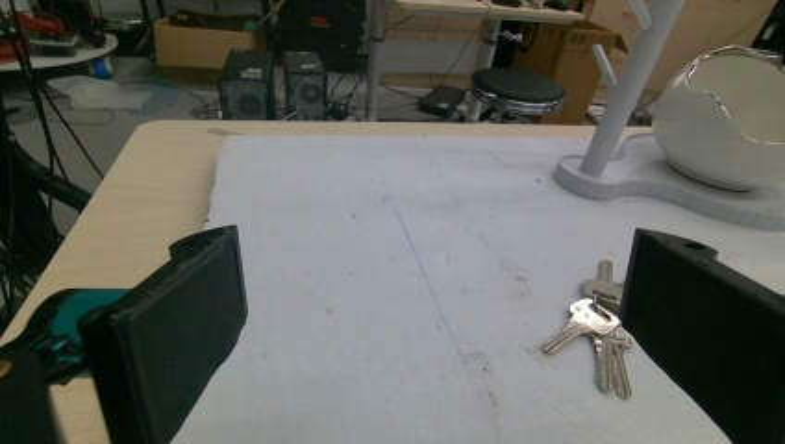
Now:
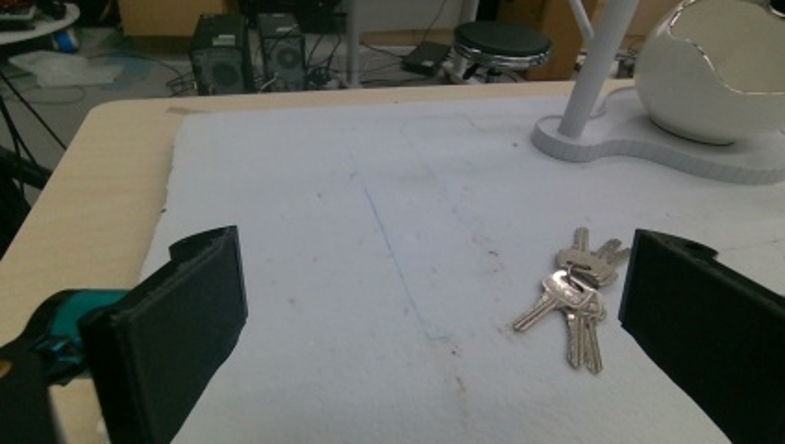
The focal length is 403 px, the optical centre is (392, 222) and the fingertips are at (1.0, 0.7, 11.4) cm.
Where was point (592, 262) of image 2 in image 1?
[616, 292]
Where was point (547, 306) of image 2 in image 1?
[574, 331]
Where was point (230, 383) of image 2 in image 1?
[273, 385]
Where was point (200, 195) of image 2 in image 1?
[242, 208]
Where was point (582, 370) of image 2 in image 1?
[611, 395]
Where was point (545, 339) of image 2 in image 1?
[573, 362]
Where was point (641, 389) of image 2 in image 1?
[670, 417]
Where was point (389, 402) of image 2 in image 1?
[424, 412]
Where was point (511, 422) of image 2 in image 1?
[544, 440]
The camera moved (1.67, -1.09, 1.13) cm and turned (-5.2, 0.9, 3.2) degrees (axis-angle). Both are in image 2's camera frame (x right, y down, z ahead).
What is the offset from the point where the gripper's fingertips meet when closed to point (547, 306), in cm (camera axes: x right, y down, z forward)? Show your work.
Same point in image 1: (574, 331)
Lens distortion: small
Without the rotation = (574, 331) rotated by (5.2, -0.9, -3.2) degrees = (568, 282)
Disparity in y = 282 − 306 = -24 px
Pixels from centre = 282 − 222 = 60 px
Depth = (focal length × move down − pixels from centre × move ahead) / disparity = (403 × (-1.09) − 60 × 1.13) / (-24) = (-439.27 − 67.8) / (-24) = -507.07 / (-24) = 21.1 cm
Right of the camera = (x − centre x) × depth / focal length = (547 − 392) × 21.1 / 403 = 8.1 cm
Down from the camera = (y − centre y) × depth / focal length = (306 − 222) × 21.1 / 403 = 4.4 cm
Offset = (right, down, depth) − fingertips = (8.1, 4.4, 21.1) − (1.0, 0.7, 11.4) = (7.1, 3.7, 9.7) cm
Would the fingertips close on that exact spot? no
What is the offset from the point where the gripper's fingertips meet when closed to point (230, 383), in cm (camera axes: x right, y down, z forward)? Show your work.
Same point in image 1: (273, 385)
Lens distortion: small
Without the rotation = (273, 385) rotated by (5.2, -0.9, -3.2) degrees = (278, 351)
Disparity in x = 278 − 230 = 48 px
Pixels from centre = 278 − 392 = -114 px
Depth = (focal length × move right − pixels from centre × move ahead) / disparity = (403 × 1.67 − (-114) × 1.13) / 48 = (673.01 − (-128.82)) / 48 = 801.83 / 48 = 16.7 cm
Right of the camera ≈ -6.8 cm
Down from the camera ≈ 6.8 cm
Offset = (right, down, depth) − fingertips = (-6.8, 6.8, 16.7) − (1.0, 0.7, 11.4) = (-7.8, 6.1, 5.3) cm
Would the fingertips close on that exact spot? no
